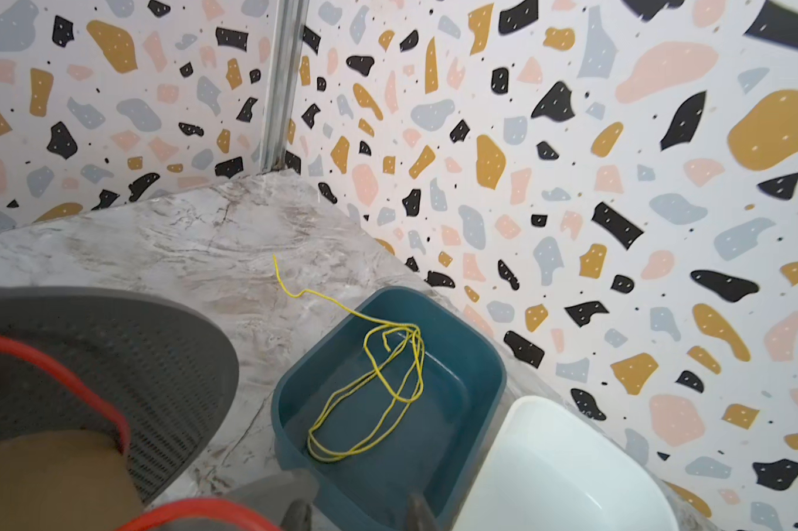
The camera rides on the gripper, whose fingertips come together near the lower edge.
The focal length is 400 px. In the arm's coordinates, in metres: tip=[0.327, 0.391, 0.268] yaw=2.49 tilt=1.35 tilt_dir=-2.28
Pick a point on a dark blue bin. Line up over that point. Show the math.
Dark blue bin: pixel (423, 460)
Where the gripper would land: below the image
Gap right in the image ≈ 0.135 m
Gap up in the image ≈ 0.157 m
Image right, in the arm's axes = (cos(yaw), sin(yaw)) = (cos(2.49), sin(2.49)) = (-0.795, 0.606)
Image up, in the arm's axes = (-sin(yaw), cos(yaw)) = (-0.606, -0.795)
Move = gap right × image right + gap up × image up = 0.135 × (-0.795, 0.606) + 0.157 × (-0.606, -0.795) = (-0.202, -0.043) m
Target = tip + move = (0.327, 0.391) + (-0.202, -0.043) = (0.125, 0.348) m
Distance to move = √((-0.202)² + (-0.043)²) = 0.207 m
Lined up before moving (within 0.02 m)? 0.207 ≥ 0.02, so no
